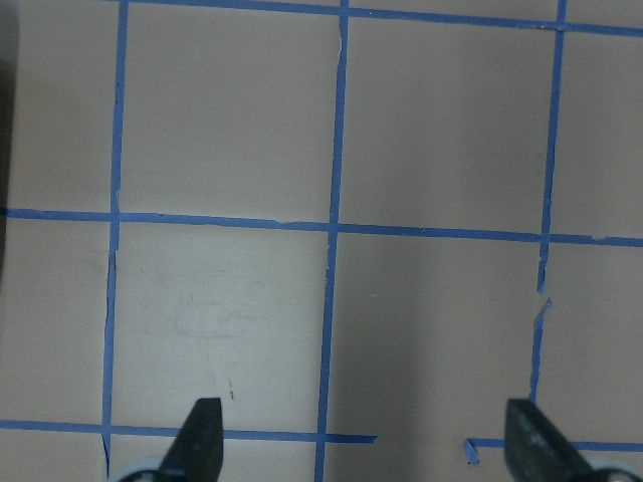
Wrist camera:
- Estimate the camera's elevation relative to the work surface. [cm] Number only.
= 51.6
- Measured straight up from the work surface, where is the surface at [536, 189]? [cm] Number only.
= 0.0
